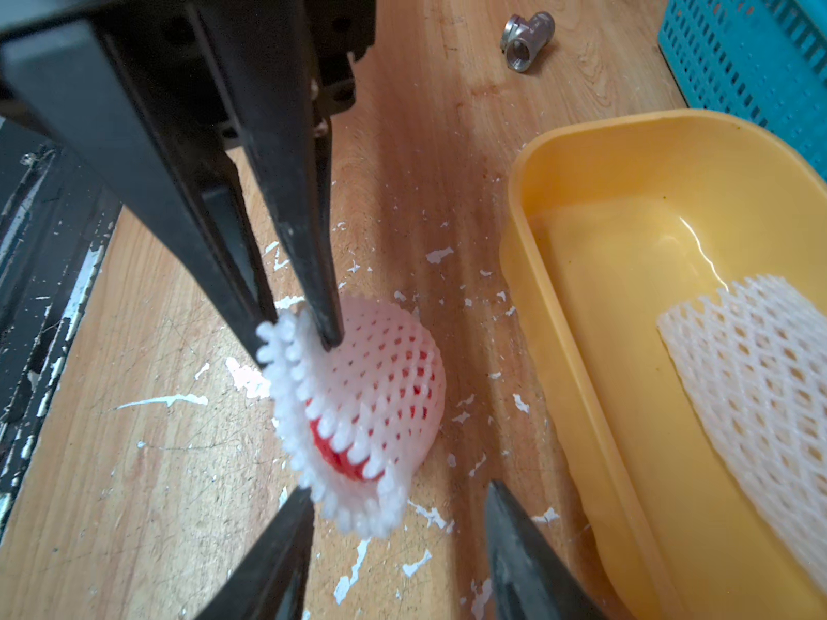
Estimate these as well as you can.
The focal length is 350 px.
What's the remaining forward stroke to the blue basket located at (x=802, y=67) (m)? Something like 0.165 m.
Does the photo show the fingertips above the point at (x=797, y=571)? Yes.
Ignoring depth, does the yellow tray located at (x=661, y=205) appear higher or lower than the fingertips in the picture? In the picture, the yellow tray located at (x=661, y=205) appears higher than the fingertips.
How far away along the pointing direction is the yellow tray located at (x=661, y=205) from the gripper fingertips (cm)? 18.8 cm ahead.
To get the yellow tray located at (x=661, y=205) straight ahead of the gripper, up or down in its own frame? Go up.
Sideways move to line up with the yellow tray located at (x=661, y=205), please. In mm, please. About 183 mm to the right, I think.
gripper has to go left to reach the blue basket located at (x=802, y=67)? No
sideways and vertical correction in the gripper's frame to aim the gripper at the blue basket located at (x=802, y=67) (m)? It's 0.221 m to the right and 0.110 m up.
